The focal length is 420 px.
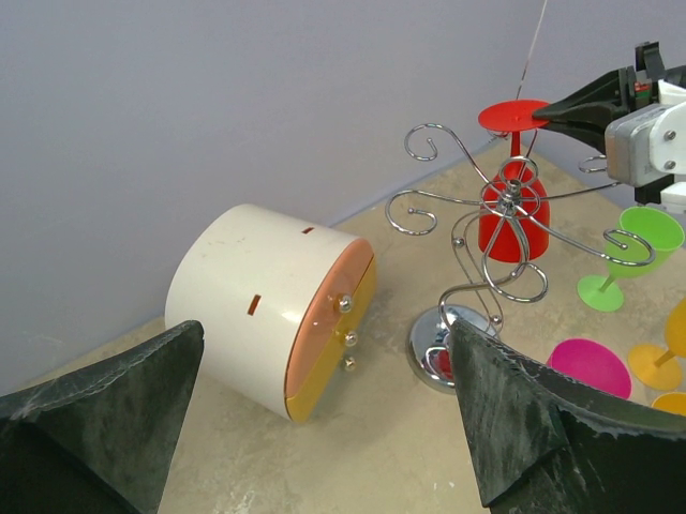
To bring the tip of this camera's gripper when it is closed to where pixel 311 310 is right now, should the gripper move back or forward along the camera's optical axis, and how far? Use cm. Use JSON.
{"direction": "forward", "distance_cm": 27.1}

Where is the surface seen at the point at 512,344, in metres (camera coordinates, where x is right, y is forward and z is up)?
(0.261, 0.660, -0.133)

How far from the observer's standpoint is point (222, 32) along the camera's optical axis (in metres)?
0.499

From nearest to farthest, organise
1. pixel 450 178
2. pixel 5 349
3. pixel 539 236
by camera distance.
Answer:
pixel 539 236
pixel 5 349
pixel 450 178

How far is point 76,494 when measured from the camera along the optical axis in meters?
0.079

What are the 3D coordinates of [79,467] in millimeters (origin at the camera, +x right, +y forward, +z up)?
(-52, 79, -40)

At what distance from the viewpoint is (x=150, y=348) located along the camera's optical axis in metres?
0.112

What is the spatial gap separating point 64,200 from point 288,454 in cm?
43.8

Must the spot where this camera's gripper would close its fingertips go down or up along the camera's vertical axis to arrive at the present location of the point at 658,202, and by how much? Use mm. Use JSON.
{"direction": "up", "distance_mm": 63}

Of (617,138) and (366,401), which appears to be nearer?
(617,138)

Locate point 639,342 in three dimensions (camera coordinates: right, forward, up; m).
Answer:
(0.463, 0.655, -0.130)

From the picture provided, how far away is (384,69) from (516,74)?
1.285ft

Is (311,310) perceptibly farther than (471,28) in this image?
No

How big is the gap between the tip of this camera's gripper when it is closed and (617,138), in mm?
242

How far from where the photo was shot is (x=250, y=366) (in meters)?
0.439

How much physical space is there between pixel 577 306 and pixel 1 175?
2.704ft

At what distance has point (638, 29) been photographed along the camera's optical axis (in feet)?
2.293

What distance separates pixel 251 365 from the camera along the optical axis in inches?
17.24

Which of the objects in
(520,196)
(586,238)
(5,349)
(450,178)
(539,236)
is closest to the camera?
(520,196)

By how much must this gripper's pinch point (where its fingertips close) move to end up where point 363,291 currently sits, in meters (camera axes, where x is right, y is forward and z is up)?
(0.029, 0.407, -0.017)

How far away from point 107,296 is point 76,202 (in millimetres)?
174

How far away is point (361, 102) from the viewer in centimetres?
69.7

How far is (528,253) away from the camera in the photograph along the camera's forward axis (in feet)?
1.476

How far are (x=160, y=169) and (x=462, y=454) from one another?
563mm

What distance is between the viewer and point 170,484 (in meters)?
0.548

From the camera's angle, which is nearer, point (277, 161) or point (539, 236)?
point (539, 236)

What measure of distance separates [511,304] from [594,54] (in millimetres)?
505
